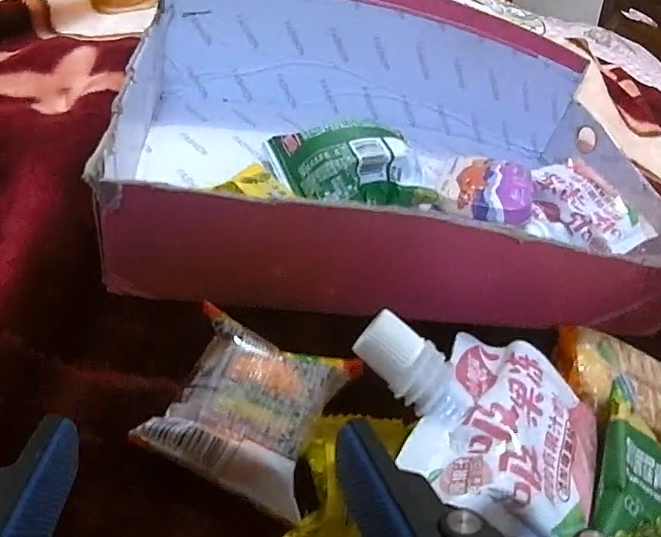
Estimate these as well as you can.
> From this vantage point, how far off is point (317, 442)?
Along the camera's viewing axis, point (317, 442) is 130 millimetres out.
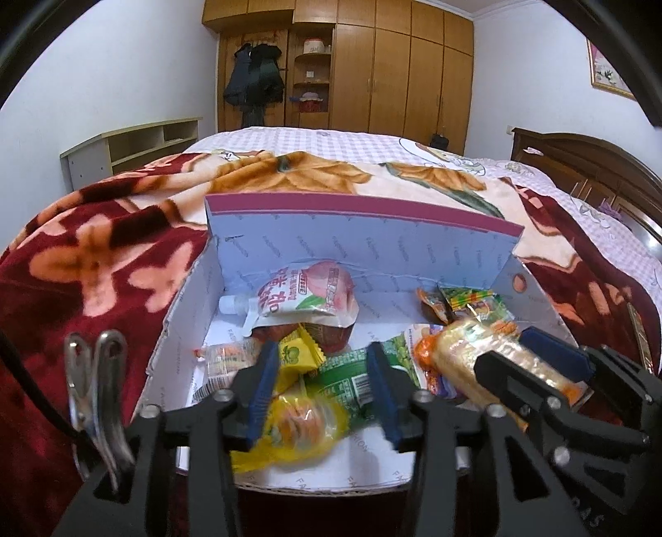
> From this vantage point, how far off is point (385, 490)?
Along the camera's viewing axis, point (385, 490) is 68 millimetres out.
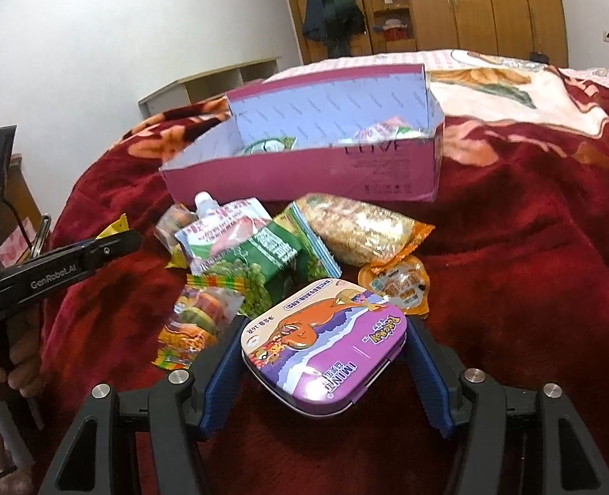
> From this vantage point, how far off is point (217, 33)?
Along the camera's viewing axis, point (217, 33) is 1769 millimetres out.
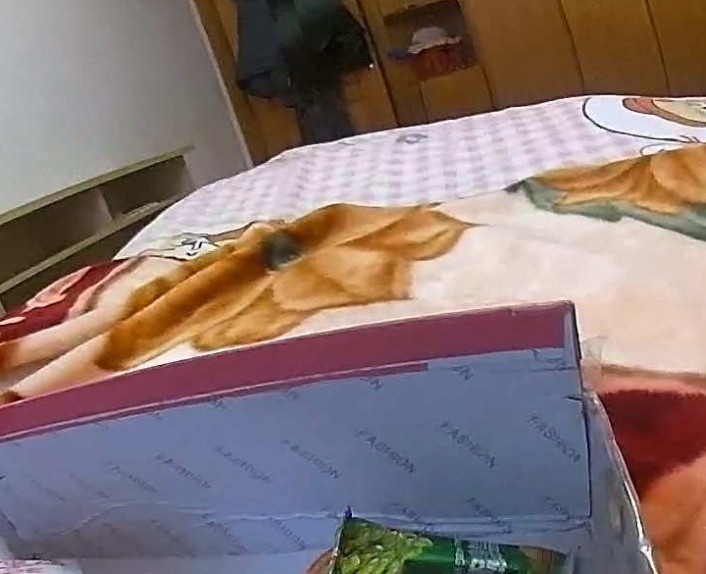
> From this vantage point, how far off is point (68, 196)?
Along the camera's viewing axis, point (68, 196) is 1610 millimetres out.
